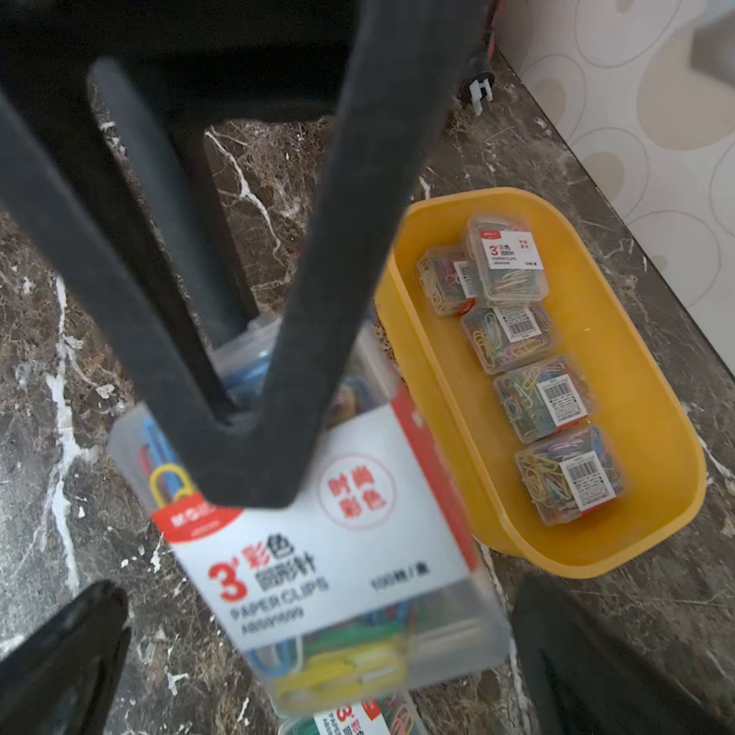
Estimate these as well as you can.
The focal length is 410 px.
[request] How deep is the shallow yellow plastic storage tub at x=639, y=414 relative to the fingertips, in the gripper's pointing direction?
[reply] Roughly 0.189 m.
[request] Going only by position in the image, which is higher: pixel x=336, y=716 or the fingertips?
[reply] The fingertips are higher in the image.
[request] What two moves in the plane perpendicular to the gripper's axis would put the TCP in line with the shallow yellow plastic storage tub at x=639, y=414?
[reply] The gripper should go 0.227 m to the right and 0.074 m down.
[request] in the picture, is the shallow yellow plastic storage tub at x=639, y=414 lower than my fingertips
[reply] No.
